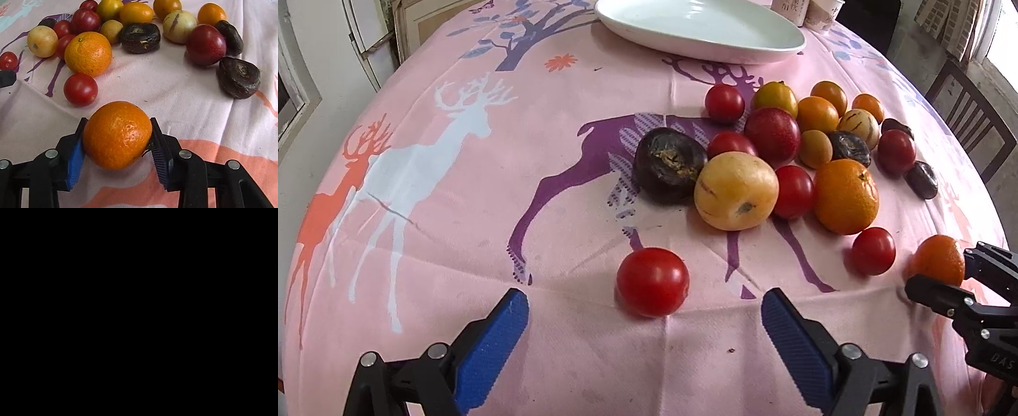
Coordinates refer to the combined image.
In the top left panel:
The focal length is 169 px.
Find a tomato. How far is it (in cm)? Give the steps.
Position in the image: (80, 89)
Endpoints: (68, 77), (93, 102)
Size in pixels = √((93 − 68)² + (102 − 77)²) = 35 px
Physical size ≈ 3.0 cm
Depth = focal length × physical size ÷ size in pixels = 169 × 3.0 ÷ 35 = 14.5 cm
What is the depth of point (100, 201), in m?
0.096
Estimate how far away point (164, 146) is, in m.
0.082
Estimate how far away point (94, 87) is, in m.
0.141
